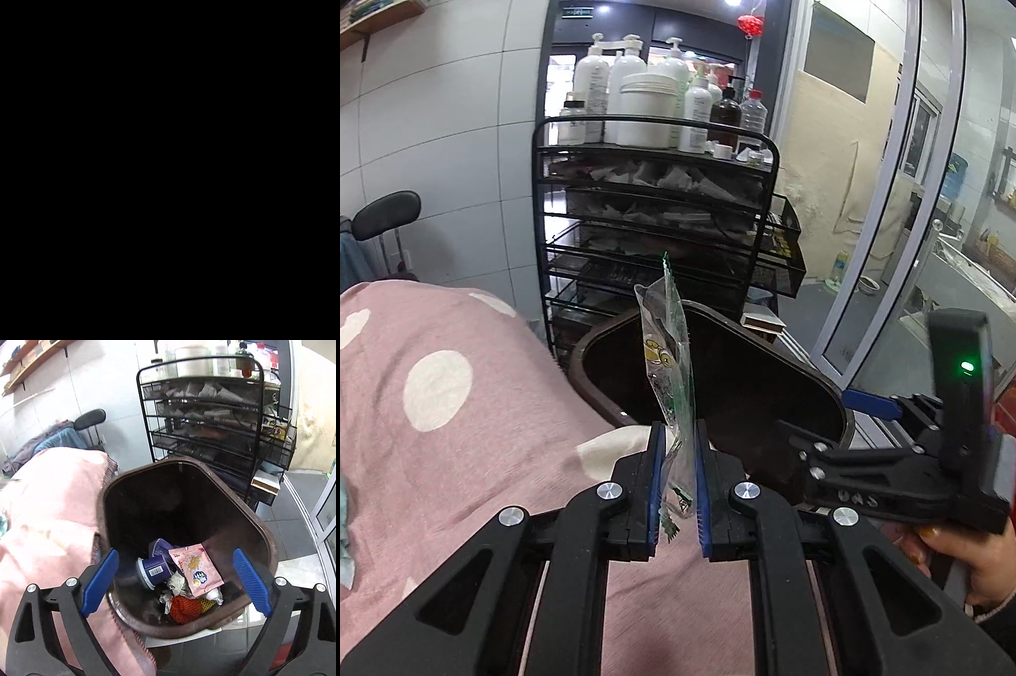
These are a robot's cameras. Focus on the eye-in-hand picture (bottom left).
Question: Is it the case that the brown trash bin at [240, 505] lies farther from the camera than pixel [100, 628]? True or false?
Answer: true

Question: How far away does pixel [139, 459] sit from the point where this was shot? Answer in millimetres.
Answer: It's 1365 millimetres away.

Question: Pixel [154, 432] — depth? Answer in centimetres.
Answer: I'd say 63.6 centimetres.

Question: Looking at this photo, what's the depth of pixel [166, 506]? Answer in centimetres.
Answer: 39.3 centimetres.

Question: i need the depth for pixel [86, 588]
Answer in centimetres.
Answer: Its depth is about 6.8 centimetres.

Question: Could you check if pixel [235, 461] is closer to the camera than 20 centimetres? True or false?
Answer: false

